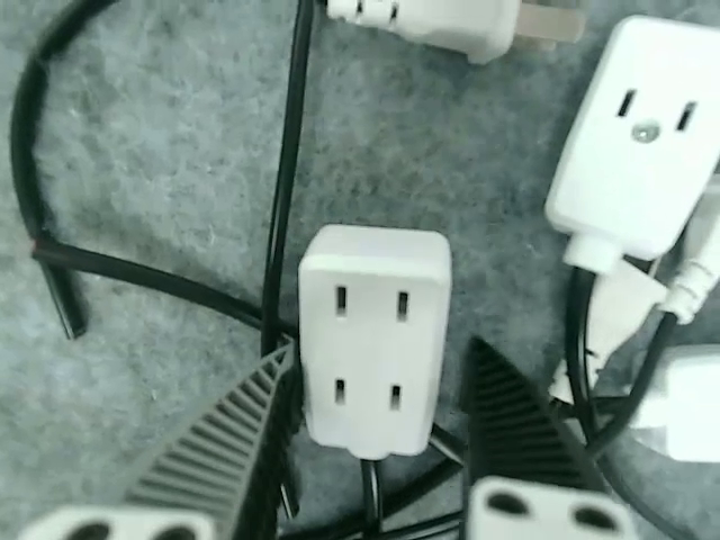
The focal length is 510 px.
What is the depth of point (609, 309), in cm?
13.2
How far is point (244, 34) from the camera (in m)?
0.12
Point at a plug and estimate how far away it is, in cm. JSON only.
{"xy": [376, 284], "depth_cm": 10.1}
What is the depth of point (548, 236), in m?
0.14
